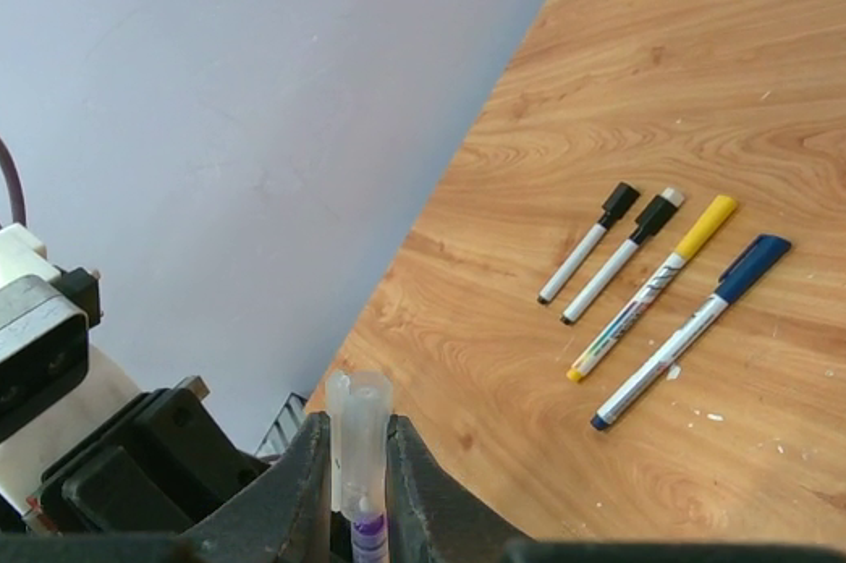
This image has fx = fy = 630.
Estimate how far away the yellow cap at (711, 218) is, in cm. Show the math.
True size ~ 4.2 cm
Edges: (681, 256), (729, 198)
Apparent size = sqrt((729 - 681)**2 + (256 - 198)**2) = 75 px
Depth = focal length * true size / apparent size = 630 * 4.2 / 75 = 35.3 cm
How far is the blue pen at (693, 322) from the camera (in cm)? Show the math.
True size ~ 13.9 cm
Edges: (592, 424), (778, 237)
Apparent size = sqrt((778 - 592)**2 + (424 - 237)**2) = 264 px
Depth = focal length * true size / apparent size = 630 * 13.9 / 264 = 33.2 cm
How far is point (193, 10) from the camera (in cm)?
70.9
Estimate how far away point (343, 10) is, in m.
0.76
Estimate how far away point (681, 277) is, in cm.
38.0
